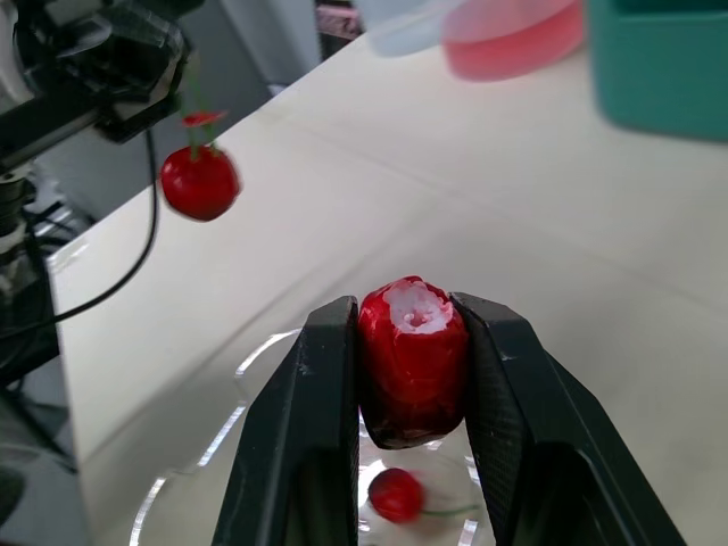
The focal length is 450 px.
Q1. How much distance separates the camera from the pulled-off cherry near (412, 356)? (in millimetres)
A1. Close to 74 millimetres.

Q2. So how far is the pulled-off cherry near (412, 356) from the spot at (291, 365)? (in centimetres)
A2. Looks like 2.0 centimetres.

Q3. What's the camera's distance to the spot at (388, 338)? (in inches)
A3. It's roughly 3.0 inches from the lens.

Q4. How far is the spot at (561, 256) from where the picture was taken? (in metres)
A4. 0.311 metres or so.

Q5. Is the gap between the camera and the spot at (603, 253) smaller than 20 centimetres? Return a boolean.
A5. False

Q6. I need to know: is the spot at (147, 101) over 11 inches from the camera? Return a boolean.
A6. False

